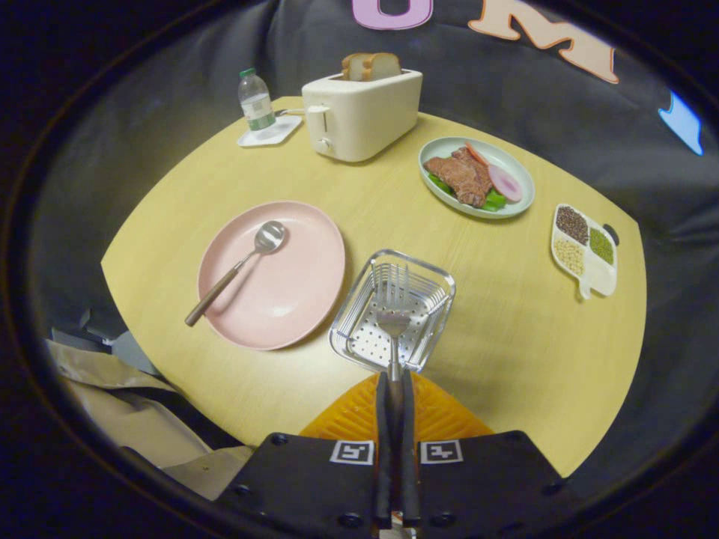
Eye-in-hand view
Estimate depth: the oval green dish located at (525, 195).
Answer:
31.6 cm.
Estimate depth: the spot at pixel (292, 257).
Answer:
31.3 cm.
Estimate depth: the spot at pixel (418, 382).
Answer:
11.9 cm.
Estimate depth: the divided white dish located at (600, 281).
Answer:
23.6 cm.
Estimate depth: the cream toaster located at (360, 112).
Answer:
27.4 cm.
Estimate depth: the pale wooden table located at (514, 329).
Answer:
24.9 cm.
